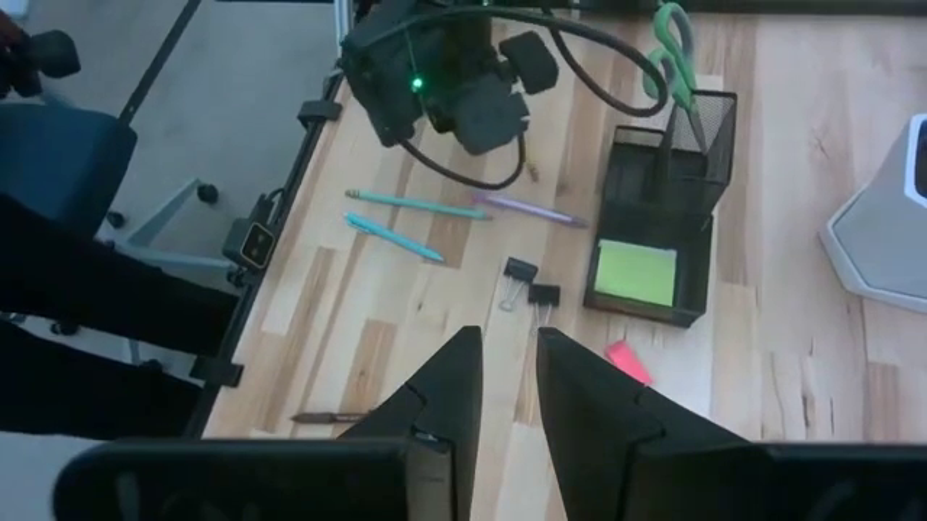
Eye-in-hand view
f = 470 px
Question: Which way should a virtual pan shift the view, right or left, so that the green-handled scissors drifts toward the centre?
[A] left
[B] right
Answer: B

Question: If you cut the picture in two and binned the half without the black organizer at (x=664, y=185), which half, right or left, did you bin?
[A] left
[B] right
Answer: A

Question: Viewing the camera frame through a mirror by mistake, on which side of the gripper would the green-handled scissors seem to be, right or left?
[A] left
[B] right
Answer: A

